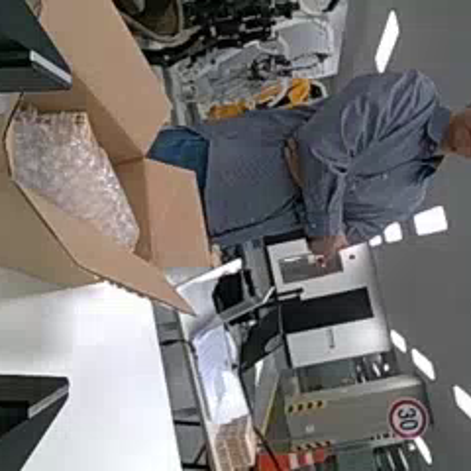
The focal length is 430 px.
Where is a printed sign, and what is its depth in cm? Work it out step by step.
Position in the image: (409, 418)
Edge pixels: (389, 418), (428, 418)
Size in the image = 428 - 389 = 39 px
Physical size ~ 43.9 cm
Depth = focal length * physical size / size in the image = 430 * 43.9 / 39 = 484.0 cm
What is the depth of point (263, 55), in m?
4.30
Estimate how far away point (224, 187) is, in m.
0.92
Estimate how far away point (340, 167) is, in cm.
85.6
